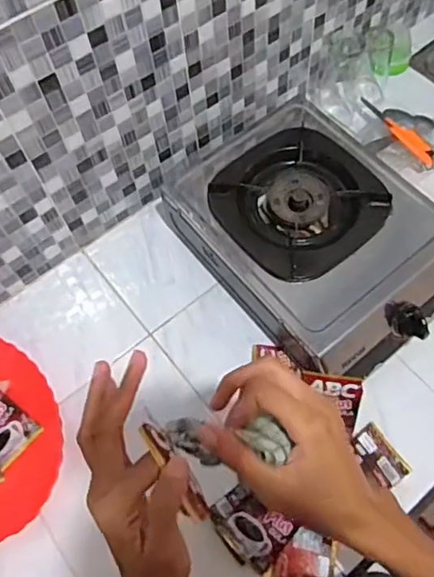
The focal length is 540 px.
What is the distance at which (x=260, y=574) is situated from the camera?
652 mm

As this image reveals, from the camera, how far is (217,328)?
0.79 metres

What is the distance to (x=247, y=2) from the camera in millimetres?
708

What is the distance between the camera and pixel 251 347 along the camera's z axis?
778 millimetres

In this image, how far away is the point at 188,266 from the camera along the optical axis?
843 millimetres

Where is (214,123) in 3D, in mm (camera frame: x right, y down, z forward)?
(-4, -270, 854)

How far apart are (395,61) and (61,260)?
679mm

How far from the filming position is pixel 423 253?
722 millimetres

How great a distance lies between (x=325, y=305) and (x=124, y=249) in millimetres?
329

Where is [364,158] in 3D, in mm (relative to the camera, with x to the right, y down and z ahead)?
(211, -189, 755)

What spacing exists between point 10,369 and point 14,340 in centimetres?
4.2

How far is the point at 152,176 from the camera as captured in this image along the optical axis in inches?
33.23

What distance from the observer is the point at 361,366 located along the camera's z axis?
0.71 metres

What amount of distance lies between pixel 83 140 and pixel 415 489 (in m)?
0.66

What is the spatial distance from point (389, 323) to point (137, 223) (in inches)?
16.53

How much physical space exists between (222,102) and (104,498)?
24.97 inches

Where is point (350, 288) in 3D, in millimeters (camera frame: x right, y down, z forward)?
(185, -4, 743)

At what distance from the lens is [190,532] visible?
0.66 m
